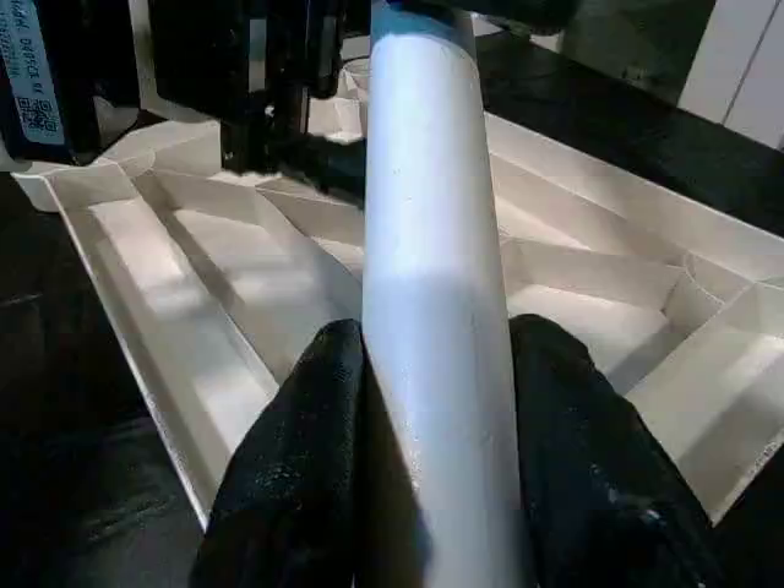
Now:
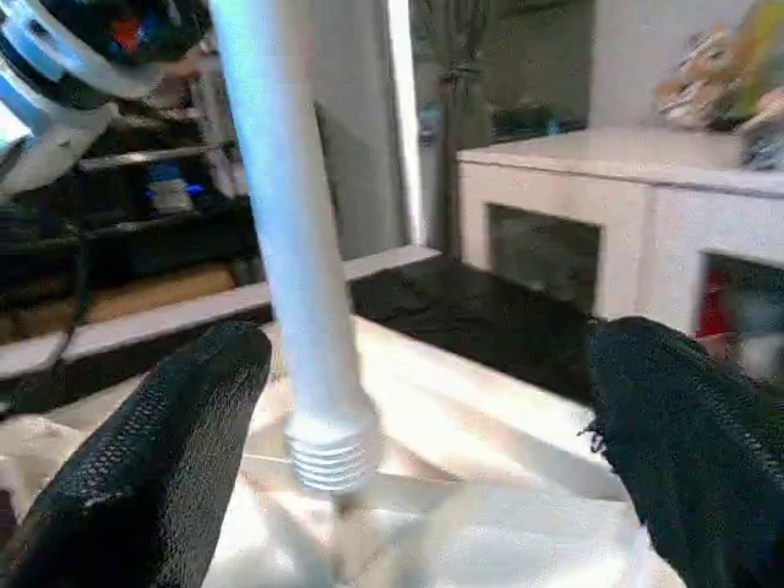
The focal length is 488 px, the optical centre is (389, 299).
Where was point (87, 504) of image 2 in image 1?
on the gripper
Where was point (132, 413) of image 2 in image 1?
on the gripper
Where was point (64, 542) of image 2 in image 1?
on the gripper
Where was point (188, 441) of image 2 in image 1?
on the gripper
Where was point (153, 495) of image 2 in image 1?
on the gripper
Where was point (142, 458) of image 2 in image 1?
on the gripper
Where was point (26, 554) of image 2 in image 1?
on the gripper
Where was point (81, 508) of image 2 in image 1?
on the gripper
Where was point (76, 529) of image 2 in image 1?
on the gripper
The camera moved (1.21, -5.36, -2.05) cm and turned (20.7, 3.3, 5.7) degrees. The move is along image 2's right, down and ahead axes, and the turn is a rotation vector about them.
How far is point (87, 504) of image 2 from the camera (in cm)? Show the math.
In image 1: it moves with the camera, so can't triangulate
Depth by eye ~ 5.2 cm
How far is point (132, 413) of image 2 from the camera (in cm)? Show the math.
In image 1: it moves with the camera, so can't triangulate
Depth by eye ~ 6.5 cm
